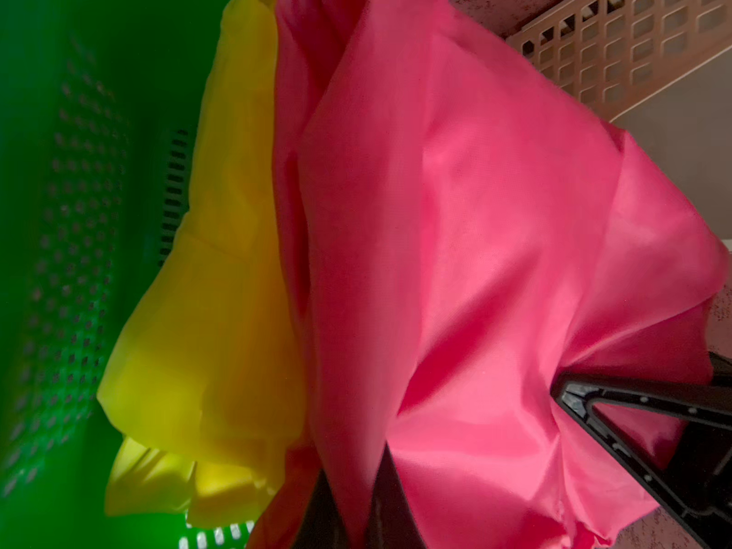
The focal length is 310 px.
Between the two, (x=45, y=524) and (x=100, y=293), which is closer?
(x=45, y=524)

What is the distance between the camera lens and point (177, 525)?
0.440 ft

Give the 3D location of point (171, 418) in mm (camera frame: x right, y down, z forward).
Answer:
(-79, 55, 123)

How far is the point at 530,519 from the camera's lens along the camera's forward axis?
0.434ft

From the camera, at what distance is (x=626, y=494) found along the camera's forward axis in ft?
0.515

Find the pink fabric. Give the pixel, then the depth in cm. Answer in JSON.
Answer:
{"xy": [466, 262], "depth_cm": 9.8}

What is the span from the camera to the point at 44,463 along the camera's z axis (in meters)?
0.098

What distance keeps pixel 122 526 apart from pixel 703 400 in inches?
9.52

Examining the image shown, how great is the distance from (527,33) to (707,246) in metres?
0.336

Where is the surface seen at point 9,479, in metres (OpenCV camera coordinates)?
(-0.100, 0.054, 0.083)

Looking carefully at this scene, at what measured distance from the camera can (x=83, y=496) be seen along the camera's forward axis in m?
0.116

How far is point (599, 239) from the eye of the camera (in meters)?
0.132

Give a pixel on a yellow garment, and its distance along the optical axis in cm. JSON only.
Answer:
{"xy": [215, 332], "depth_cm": 12.5}

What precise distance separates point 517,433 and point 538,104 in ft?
0.364

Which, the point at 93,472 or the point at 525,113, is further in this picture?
the point at 93,472

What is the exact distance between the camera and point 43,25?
0.081 meters

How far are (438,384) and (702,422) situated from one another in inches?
4.63

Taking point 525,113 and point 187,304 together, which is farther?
point 187,304

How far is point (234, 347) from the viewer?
126 millimetres
